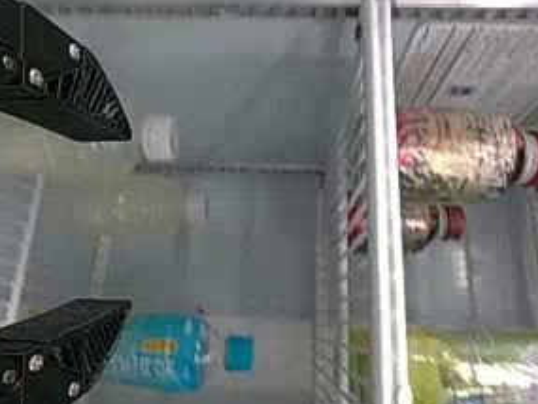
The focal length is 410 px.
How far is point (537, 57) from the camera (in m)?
0.311
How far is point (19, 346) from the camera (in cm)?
12.7
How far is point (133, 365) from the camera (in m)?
0.335
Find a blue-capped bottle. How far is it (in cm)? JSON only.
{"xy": [172, 350], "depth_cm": 33.4}
